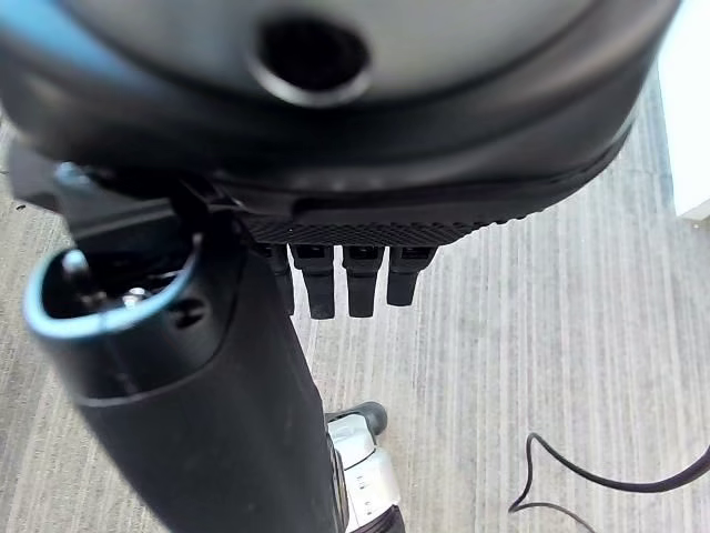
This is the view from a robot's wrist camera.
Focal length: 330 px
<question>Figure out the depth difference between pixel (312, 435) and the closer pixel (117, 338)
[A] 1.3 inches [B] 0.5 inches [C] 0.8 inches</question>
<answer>[A]</answer>
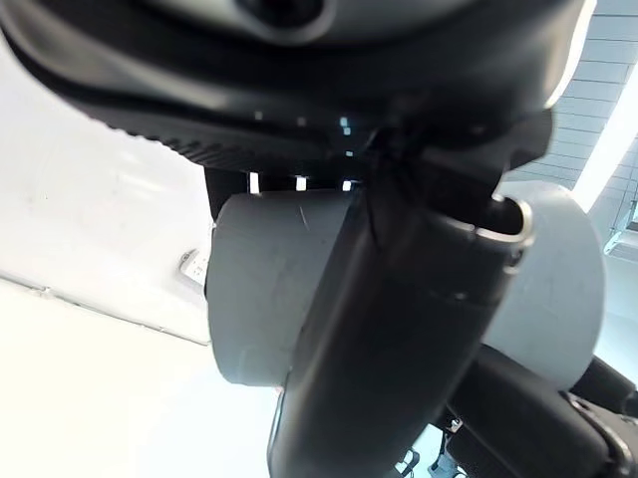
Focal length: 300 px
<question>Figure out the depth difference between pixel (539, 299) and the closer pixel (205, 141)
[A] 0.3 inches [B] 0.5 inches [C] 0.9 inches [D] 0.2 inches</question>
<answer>[C]</answer>
